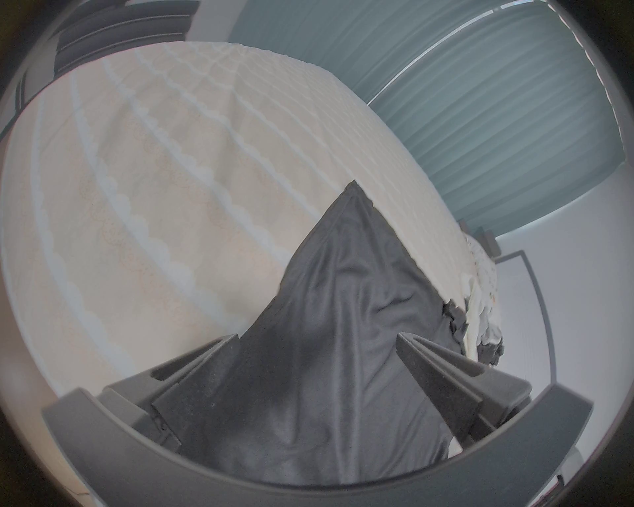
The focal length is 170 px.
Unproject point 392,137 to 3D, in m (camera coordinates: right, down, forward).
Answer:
(0.414, -0.637, 0.782)

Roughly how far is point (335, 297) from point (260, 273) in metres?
0.083

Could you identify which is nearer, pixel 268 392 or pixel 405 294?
pixel 268 392

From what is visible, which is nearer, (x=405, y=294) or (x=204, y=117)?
(x=204, y=117)

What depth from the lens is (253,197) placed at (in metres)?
0.164

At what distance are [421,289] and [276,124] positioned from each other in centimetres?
39.4

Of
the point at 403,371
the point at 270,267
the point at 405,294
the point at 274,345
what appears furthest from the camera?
the point at 405,294

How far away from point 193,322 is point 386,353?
215 mm

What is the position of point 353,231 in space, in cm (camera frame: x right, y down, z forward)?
(5.0, -3.0, 23.2)

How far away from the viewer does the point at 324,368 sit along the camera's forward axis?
142 mm

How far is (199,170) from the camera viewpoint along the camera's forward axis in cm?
13.7

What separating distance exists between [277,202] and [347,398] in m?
0.221

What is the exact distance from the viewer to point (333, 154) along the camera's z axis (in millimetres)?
290

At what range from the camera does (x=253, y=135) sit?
0.193 metres

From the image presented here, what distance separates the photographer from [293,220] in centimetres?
18.3

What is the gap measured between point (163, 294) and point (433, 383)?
0.165 m

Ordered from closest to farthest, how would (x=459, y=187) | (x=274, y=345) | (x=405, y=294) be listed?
(x=274, y=345)
(x=405, y=294)
(x=459, y=187)

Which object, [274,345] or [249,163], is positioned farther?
[249,163]

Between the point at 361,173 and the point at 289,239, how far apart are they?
0.822ft

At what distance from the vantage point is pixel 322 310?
16.4 centimetres

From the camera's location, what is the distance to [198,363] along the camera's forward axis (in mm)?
57

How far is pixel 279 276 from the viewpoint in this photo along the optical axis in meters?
0.152

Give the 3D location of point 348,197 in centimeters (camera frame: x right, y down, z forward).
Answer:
(4.8, -8.5, 25.4)
